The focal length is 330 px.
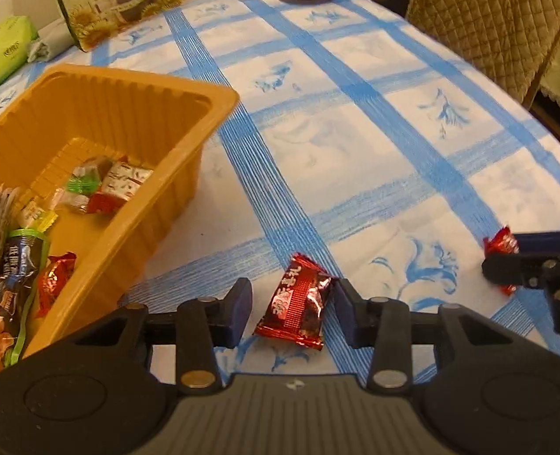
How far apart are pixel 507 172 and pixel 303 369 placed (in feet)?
0.686

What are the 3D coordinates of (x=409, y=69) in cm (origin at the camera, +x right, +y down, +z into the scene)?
(13.0, -16.0, 28.6)

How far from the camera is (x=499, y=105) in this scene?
255 mm

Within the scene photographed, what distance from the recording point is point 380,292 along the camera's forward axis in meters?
0.172

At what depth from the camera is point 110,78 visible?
19.3cm

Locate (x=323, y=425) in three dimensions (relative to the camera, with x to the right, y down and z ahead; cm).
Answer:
(0.7, 3.5, 5.0)

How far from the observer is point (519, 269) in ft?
0.447

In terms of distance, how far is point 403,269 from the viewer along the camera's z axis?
6.99 inches

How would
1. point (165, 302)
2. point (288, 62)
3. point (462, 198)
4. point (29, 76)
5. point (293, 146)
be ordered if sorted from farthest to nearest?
point (29, 76), point (288, 62), point (293, 146), point (462, 198), point (165, 302)

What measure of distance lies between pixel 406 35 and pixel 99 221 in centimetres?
38.2

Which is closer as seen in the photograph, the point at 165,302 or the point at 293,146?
the point at 165,302

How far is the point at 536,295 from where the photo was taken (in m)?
0.159

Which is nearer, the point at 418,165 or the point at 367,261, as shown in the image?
the point at 367,261

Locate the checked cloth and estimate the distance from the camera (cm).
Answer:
(391, 139), 23.3 cm

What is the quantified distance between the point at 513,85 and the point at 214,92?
0.712m

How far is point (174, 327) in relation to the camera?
0.090 metres

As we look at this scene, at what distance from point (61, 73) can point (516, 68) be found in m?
0.796

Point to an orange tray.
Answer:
[136,231]

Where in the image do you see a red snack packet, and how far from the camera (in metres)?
[299, 308], 0.148 metres

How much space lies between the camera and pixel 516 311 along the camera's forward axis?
155 millimetres
